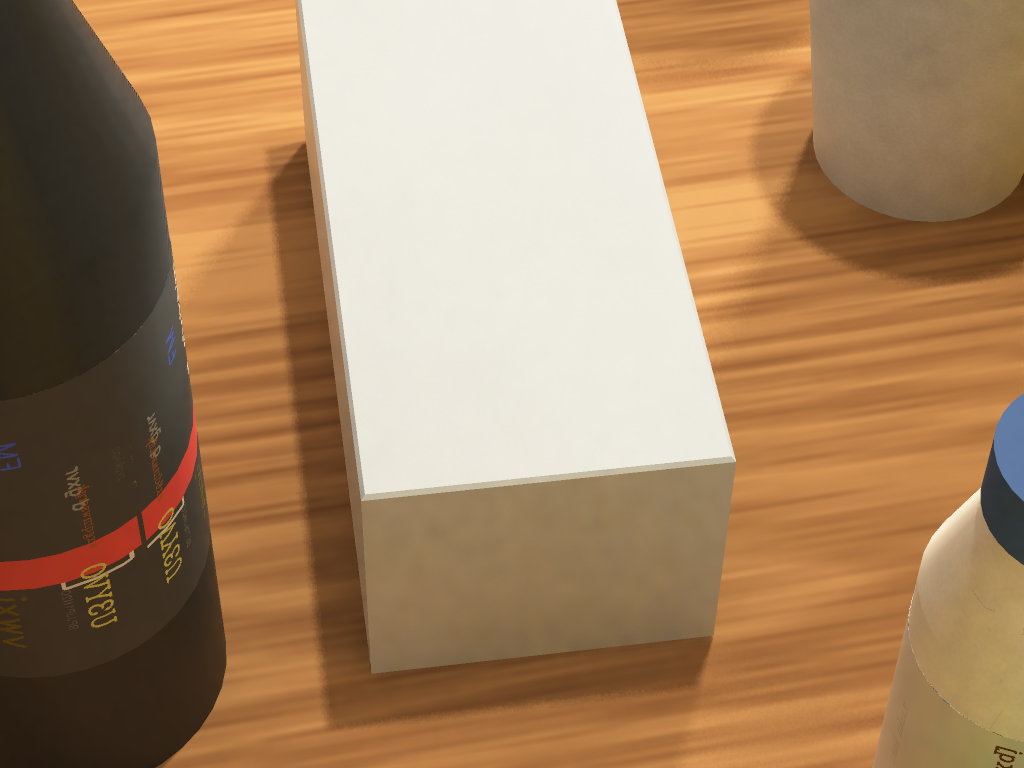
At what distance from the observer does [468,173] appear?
48.6 centimetres

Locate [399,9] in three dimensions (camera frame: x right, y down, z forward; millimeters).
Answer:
(-24, -81, 519)

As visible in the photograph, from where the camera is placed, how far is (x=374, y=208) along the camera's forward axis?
18.86 inches

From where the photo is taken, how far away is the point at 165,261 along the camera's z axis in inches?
15.14

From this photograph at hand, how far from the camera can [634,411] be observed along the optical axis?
0.445 m

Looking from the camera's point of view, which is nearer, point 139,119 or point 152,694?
point 139,119

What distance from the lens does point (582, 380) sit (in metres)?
0.450

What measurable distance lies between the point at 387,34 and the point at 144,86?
9.6 centimetres

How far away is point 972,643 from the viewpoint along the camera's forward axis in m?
0.377

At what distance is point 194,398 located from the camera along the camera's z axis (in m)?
0.521

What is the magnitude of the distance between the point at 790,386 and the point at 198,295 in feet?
0.441

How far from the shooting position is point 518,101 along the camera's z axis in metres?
0.500

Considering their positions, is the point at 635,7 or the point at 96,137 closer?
the point at 96,137

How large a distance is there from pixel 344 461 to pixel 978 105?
0.521 feet

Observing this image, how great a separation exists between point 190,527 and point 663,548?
0.091 m

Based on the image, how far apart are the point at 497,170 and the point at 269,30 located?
0.135 m

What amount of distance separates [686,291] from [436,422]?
2.30 inches

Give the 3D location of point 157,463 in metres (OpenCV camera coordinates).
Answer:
(-0.060, 0.013, 0.403)

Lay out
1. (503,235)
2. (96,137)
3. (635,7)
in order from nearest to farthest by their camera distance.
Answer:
(96,137) → (503,235) → (635,7)

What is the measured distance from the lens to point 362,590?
0.478 meters

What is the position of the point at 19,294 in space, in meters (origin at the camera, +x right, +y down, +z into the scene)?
(-0.073, -0.013, 0.354)

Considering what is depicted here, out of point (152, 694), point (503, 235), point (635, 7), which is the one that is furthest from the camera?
point (635, 7)
